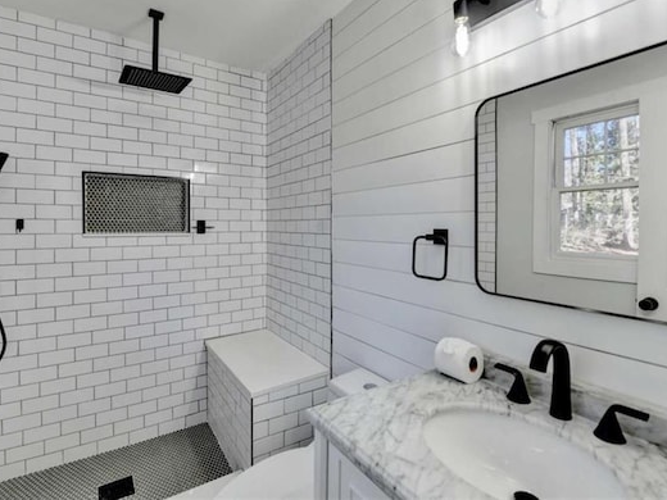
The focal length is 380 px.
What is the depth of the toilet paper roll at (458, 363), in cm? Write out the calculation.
Edges: (433, 360), (484, 360)
Real size ≈ 17.1 cm
Apparent size = 484 - 433 = 51 px
Distance from the camera = focal length * real size / apparent size = 380 * 17.1 / 51 = 127.4 cm
